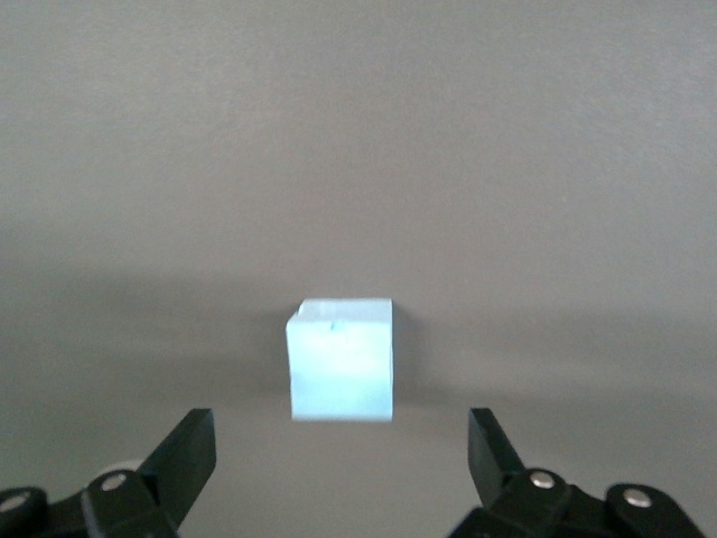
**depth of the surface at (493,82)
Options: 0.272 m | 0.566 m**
0.272 m

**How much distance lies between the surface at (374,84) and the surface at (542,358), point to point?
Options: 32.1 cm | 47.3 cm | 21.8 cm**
21.8 cm

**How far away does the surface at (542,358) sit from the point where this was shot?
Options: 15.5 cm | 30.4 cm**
30.4 cm

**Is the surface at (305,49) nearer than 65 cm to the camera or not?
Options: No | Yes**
Yes

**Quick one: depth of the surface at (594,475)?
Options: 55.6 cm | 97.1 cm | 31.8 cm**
31.8 cm

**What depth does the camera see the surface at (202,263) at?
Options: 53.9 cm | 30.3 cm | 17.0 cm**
30.3 cm

